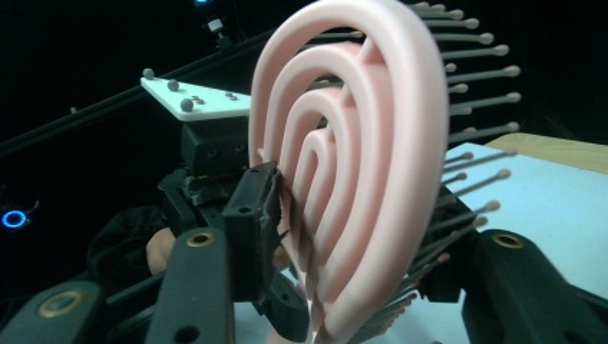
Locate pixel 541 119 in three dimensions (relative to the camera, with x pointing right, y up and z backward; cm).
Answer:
(96.6, 21.0, -125.6)

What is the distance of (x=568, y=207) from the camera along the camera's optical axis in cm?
33.7

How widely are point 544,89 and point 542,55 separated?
0.442 ft

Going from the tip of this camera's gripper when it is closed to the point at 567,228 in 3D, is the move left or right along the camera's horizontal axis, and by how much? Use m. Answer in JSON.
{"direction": "right", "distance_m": 0.258}

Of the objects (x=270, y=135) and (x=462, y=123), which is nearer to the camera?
(x=270, y=135)

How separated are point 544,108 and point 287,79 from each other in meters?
1.532

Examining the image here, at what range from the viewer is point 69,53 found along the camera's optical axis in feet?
3.154

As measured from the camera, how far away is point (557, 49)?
1.180 meters

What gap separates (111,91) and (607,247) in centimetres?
120.8

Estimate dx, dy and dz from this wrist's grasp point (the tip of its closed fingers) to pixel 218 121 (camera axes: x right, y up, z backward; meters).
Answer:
(-0.064, 0.039, -0.089)

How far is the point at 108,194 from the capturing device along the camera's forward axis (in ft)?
3.478

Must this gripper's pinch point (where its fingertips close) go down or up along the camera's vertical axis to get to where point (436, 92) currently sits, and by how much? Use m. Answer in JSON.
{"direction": "up", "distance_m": 0.020}

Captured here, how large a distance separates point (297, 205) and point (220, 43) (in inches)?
41.48

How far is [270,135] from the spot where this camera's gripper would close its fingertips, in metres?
0.034

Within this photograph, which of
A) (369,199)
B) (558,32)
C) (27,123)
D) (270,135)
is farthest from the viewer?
(558,32)

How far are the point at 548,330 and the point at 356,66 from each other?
58 millimetres

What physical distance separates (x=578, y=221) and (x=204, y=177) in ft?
1.196

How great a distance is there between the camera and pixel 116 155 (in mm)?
1036

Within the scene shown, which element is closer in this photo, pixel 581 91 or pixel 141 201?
pixel 141 201

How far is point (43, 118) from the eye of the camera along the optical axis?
38.78 inches

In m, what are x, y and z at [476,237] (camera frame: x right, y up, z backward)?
(0.041, -0.016, -0.073)

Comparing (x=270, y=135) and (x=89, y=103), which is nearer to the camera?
(x=270, y=135)

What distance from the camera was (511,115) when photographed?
131.9 cm

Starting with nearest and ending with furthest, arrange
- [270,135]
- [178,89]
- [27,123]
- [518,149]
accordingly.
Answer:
[270,135], [178,89], [518,149], [27,123]

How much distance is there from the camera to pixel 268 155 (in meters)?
0.134

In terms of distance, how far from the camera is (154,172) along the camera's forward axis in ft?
3.506

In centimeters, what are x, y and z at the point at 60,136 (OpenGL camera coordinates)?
(-77.2, 11.0, -98.5)
